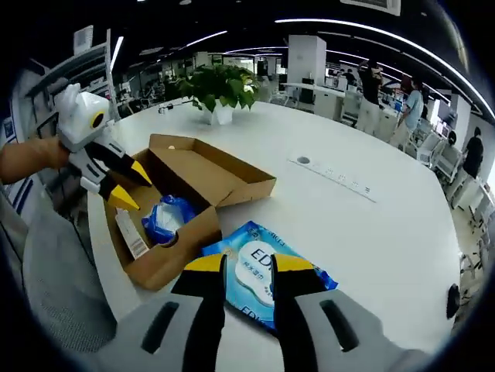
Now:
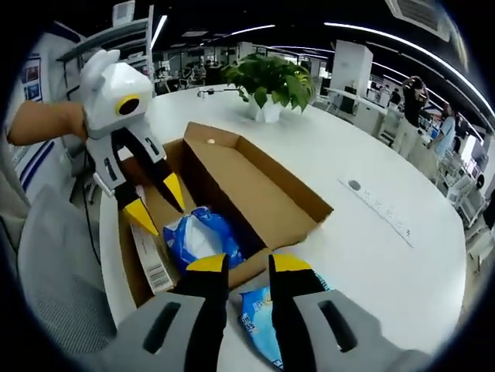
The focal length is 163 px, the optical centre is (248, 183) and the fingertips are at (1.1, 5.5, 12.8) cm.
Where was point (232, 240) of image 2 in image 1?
[192, 213]
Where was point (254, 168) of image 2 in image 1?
[209, 162]
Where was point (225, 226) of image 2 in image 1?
[186, 204]
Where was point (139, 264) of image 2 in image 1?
[124, 242]
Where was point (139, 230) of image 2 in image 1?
[122, 214]
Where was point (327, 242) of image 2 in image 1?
[278, 207]
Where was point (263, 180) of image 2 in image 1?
[216, 169]
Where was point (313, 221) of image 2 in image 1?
[261, 191]
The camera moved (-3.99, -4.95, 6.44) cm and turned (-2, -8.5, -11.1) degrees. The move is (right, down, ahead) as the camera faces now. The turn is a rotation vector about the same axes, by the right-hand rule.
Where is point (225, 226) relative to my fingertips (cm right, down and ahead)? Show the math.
Same point in image 1: (186, 204)
Lens distortion: small
Without the rotation = (186, 204) rotated by (2, 8.5, 11.1) degrees = (210, 188)
Shift in y = 188 - 226 = -38 px
Pixels from centre = 188 - 183 = 5 px
Depth = (focal length · move down - pixels from centre · move ahead) / shift = (163 · (-4.95) - 5 · 6.44) / (-38) = (-806.85 - 32.2) / (-38) = -839.05 / (-38) = 22.1 cm
Right of the camera ≈ -3.2 cm
Down from the camera ≈ 6.1 cm
From the fingertips = (right, down, depth) - fingertips = (-3.2, 6.1, 22.1) - (1.1, 5.5, 12.8) = (-4.3, 0.6, 9.3) cm
Between the fingers? no
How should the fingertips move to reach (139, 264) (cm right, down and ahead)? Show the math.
Same point in image 1: (124, 242)
Lens distortion: too large to triangulate
Estimated depth ≈ 15.9 cm
Right of the camera ≈ -14.3 cm
Down from the camera ≈ 10.7 cm
From the fingertips = (right, down, depth) - fingertips = (-14.3, 10.7, 15.9) - (1.1, 5.5, 12.8) = (-15.4, 5.2, 3.1) cm
Between the fingers? no
